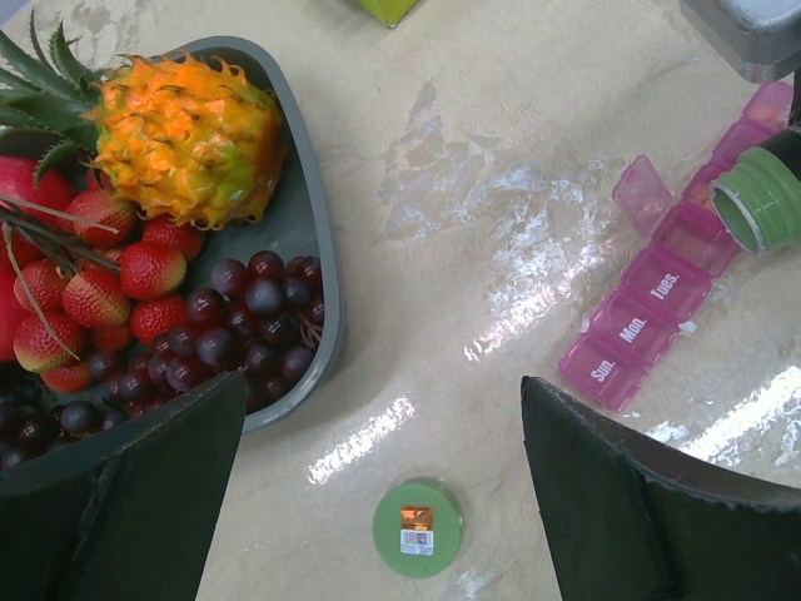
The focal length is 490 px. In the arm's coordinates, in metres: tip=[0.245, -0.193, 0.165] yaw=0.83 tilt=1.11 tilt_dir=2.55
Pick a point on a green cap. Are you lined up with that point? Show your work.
Green cap: pixel (418, 525)
Going straight down, the gripper lands at: (461, 405)
Offset right in the picture: about -0.021 m
Offset up in the picture: about -0.064 m
Picture right, in the arm's axes = (cos(yaw), sin(yaw)) = (cos(0.83), sin(0.83)) = (0.675, 0.738)
Picture up, in the arm's axes = (-sin(yaw), cos(yaw)) = (-0.738, 0.675)
Move = offset right * picture right + offset up * picture up = -0.021 * (0.675, 0.738) + (-0.064) * (-0.738, 0.675) = (0.033, -0.059) m
Target = tip + move = (0.245, -0.193) + (0.033, -0.059) = (0.278, -0.252) m
Distance to move = sqrt(0.033^2 + (-0.059)^2) = 0.068 m
Lined up (within 0.02 m)? 0.068 >= 0.02, so no
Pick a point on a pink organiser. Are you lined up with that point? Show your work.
Pink organiser: pixel (666, 282)
Going straight down, the gripper lands at: (461, 405)
Offset right in the picture: about 0.114 m
Offset up in the picture: about 0.061 m
Picture right, in the arm's axes = (cos(yaw), sin(yaw)) = (cos(0.83), sin(0.83)) = (0.675, 0.738)
Picture up, in the arm's axes = (-sin(yaw), cos(yaw)) = (-0.738, 0.675)
Move = offset right * picture right + offset up * picture up = 0.114 * (0.675, 0.738) + 0.061 * (-0.738, 0.675) = (0.032, 0.125) m
Target = tip + move = (0.245, -0.193) + (0.032, 0.125) = (0.277, -0.068) m
Distance to move = sqrt(0.032^2 + 0.125^2) = 0.129 m
Lined up (within 0.02 m)? 0.129 >= 0.02, so no
